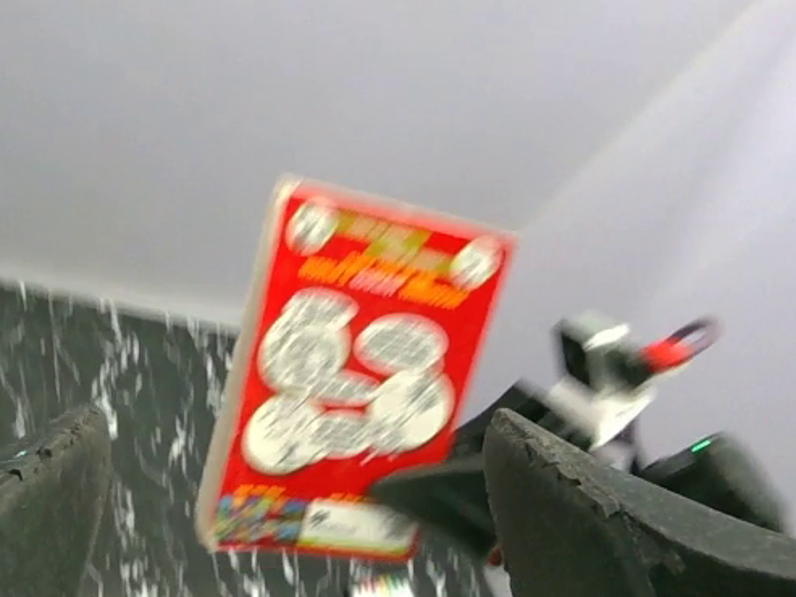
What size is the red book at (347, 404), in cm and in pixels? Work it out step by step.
Real size ≈ 19.5 cm
Edges: (310, 550), (398, 203)
Apparent size = √((398 − 310)² + (550 − 203)²) = 358 px
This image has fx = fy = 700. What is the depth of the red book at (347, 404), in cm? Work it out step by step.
Distance from the camera = focal length × real size ÷ apparent size = 700 × 19.5 ÷ 358 = 38.1 cm
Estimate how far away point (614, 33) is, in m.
0.850
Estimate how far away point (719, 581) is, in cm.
6.7
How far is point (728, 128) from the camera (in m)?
0.867
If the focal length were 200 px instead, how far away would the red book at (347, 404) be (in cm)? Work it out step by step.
Distance from the camera = focal length × real size ÷ apparent size = 200 × 19.5 ÷ 358 = 10.9 cm
